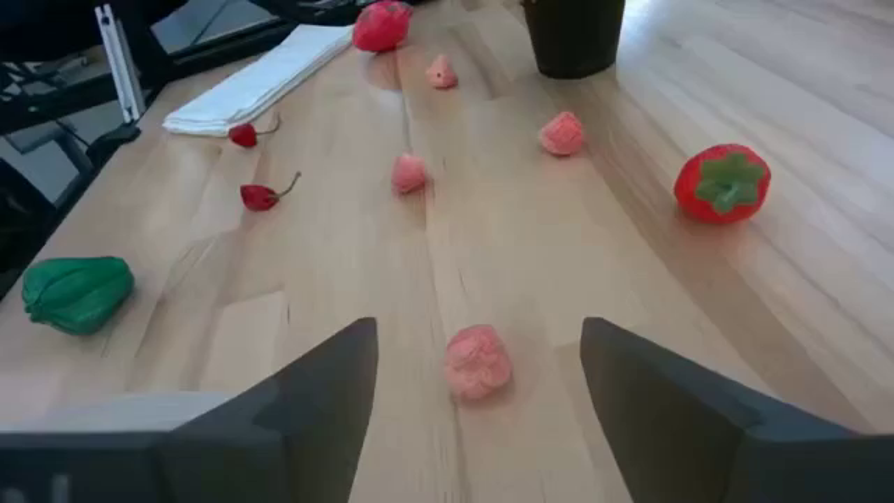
> Suppose the small pink round fruit at (477, 362) was accidentally set down in the red toy strawberry at (721, 186)'s spot. To return it, should it go left or right in this view?
Left.
> If this photo were turned upside down, would the red toy strawberry at (721, 186) show up to the left or right of the small pink round fruit at (477, 362)?
Left.
